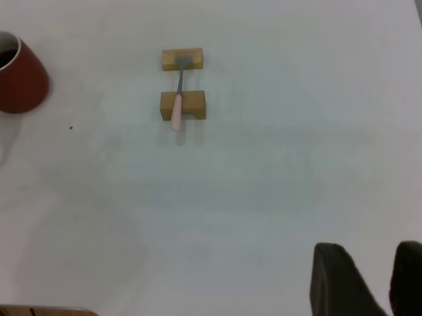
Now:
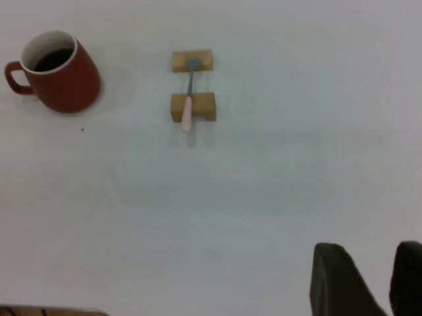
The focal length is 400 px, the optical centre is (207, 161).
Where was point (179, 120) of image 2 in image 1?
[169, 119]
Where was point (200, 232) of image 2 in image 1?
[190, 230]
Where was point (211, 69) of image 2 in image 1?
[201, 67]
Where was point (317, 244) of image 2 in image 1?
on the gripper
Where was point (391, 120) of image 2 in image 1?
[379, 119]
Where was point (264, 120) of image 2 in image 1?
[254, 119]
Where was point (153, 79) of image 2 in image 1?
[143, 78]
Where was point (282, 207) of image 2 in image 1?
[272, 205]
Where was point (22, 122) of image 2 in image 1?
[9, 120]
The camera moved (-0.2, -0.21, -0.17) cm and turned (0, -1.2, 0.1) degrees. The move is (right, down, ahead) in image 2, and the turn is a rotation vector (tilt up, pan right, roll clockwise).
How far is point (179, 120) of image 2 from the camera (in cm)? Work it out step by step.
Match in image 1: (169, 119)
Lens distortion: small
With the camera's turn undone = (169, 119) rotated by (0, 1.2, -0.1) degrees = (177, 119)
Shift in x = 177 - 179 = -2 px, too small to triangulate
Depth by eye ≈ 58.2 cm
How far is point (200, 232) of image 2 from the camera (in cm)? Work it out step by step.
Match in image 1: (190, 230)
Lens distortion: small
With the camera's turn undone = (190, 230) rotated by (0, 1.2, -0.1) degrees = (199, 230)
Shift in y = 230 - 232 = -2 px, too small to triangulate
Depth by eye ≈ 50.3 cm
